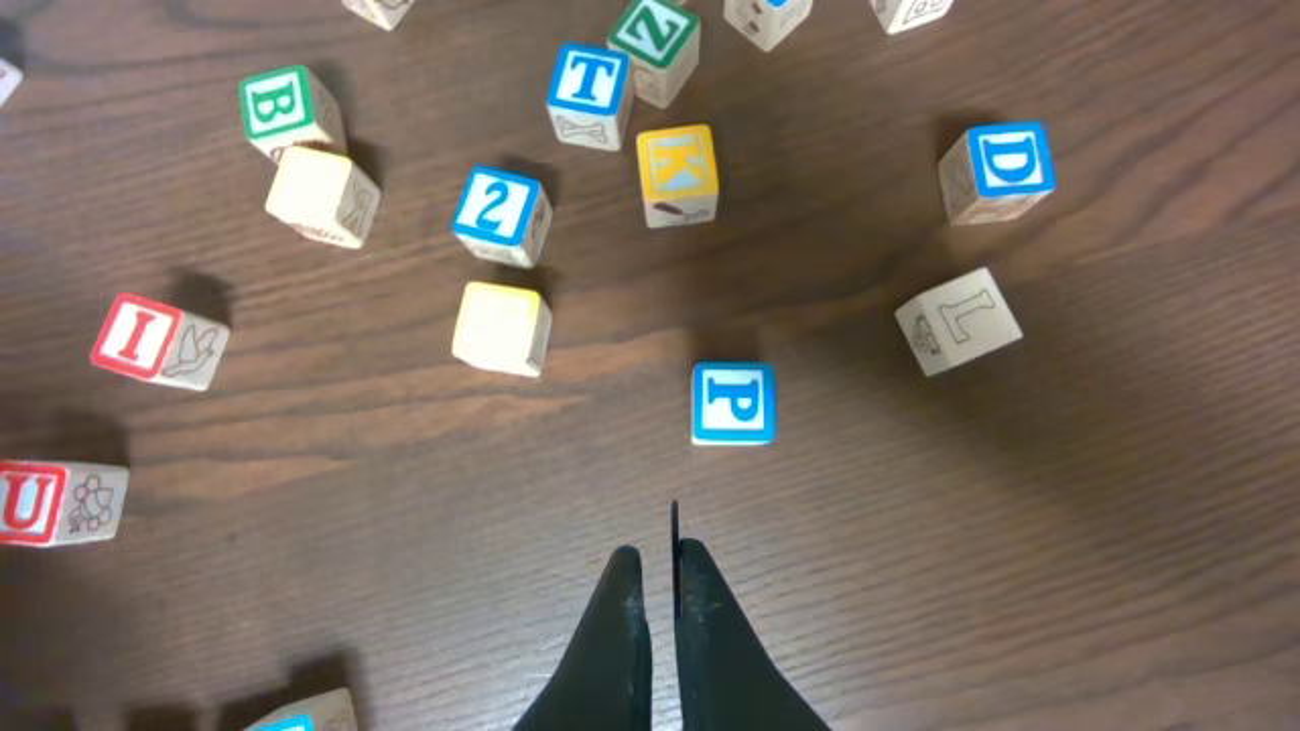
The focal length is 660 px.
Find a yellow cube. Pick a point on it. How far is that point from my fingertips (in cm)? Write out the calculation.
Where the fingertips would meet: at (641, 604), depth ~ 9.5 cm
Yellow cube: at (675, 151), depth ~ 26.4 cm
Forward = object depth - fingertip depth = 26.4 - 9.5 = 16.9 cm
Right of the fingertips ~ 1.3 cm
Down from the fingertips ~ -12.0 cm
Distance = sqrt(forward**2 + right**2 + down**2) = sqrt(16.9**2 + 1.3**2 + (-12.0)**2) = 20.8 cm
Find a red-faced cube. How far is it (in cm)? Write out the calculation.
Location: (159, 346)
Edges: (148, 381), (172, 307)
Apparent size = sqrt((172 - 148)**2 + (381 - 307)**2) = 78 px
Physical size ~ 3.0 cm
Distance = focal length * physical size / apparent size = 660 * 3.0 / 78 = 25.4 cm
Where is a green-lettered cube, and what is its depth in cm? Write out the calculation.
Location: (287, 100)
Edges: (244, 118), (338, 107)
Apparent size = sqrt((338 - 244)**2 + (118 - 107)**2) = 95 px
Physical size ~ 3.9 cm
Distance = focal length * physical size / apparent size = 660 * 3.9 / 95 = 27.1 cm
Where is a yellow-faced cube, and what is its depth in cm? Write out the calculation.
Location: (321, 200)
Edges: (310, 238), (338, 155)
Apparent size = sqrt((338 - 310)**2 + (238 - 155)**2) = 88 px
Physical size ~ 3.7 cm
Distance = focal length * physical size / apparent size = 660 * 3.7 / 88 = 27.8 cm
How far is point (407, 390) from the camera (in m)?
0.284
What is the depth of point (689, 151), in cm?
26.4
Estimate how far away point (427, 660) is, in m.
0.264
